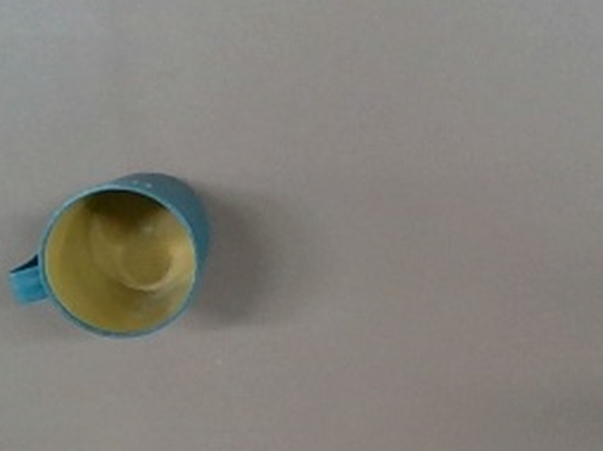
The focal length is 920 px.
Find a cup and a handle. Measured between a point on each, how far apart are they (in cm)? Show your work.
Cup: pixel (122, 255), depth ≈ 57.0 cm
Handle: pixel (27, 283), depth ≈ 49.4 cm
Gap in the image plane ≈ 3.9 cm
Depth gap = 57.0 − 49.4 = 7.6 cm
Total distance = √(gap in the image plane² + depth gap²) = √(3.9² + 7.6²) = 8.5 cm
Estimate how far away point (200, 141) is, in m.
0.557
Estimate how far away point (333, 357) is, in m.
0.583
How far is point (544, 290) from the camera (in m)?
0.572
